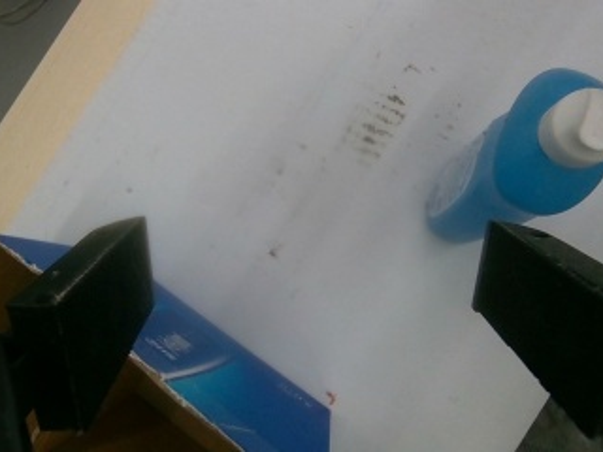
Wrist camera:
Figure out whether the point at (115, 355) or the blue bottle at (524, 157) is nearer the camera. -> the point at (115, 355)
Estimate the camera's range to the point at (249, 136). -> approx. 388mm
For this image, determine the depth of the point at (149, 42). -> approx. 406mm
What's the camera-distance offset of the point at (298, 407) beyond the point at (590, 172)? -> approx. 112mm
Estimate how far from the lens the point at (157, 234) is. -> approx. 384mm
